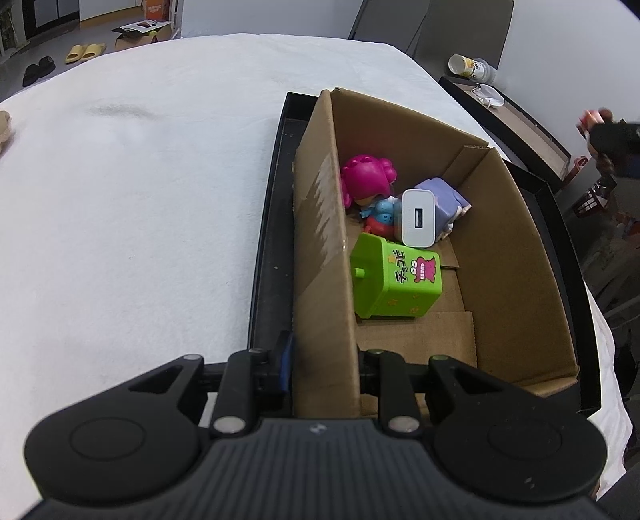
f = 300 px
how much further back is the spot at (86,103) compared to the spot at (128,260)
A. 472 millimeters B. 65 millimeters C. 244 millimeters D. 126 millimeters
Answer: B
What distance is the spot at (414,81) from the camera at?
A. 442 millimeters B. 642 millimeters C. 932 millimeters D. 304 millimeters
Answer: A
How far does the camera sit from the spot at (311,215)?
A. 332 millimeters B. 154 millimeters C. 718 millimeters D. 71 millimeters
Answer: B
Compare the spot at (279,237) with the spot at (395,17): which one is closer to the camera?
A. the spot at (279,237) B. the spot at (395,17)
Answer: A
What distance separates the spot at (204,233) from the camera?
A. 113 millimeters B. 35 millimeters C. 203 millimeters D. 62 millimeters
Answer: C
Could you work out the distance between the spot at (311,215) and the spot at (414,81)?
A. 1000 millimeters B. 460 millimeters
Answer: B
